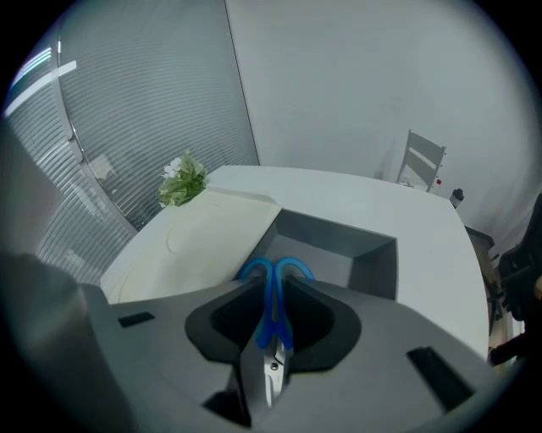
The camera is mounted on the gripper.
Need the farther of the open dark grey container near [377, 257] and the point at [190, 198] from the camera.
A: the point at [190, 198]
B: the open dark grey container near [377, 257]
A

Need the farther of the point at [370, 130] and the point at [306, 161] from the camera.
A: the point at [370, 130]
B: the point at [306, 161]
B

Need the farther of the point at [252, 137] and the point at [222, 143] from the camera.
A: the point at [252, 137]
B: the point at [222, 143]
A

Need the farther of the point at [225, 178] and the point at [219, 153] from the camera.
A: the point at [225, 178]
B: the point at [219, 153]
B

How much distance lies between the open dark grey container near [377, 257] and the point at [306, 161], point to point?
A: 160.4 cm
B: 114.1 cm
B

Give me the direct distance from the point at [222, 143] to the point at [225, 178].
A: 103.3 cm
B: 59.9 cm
B

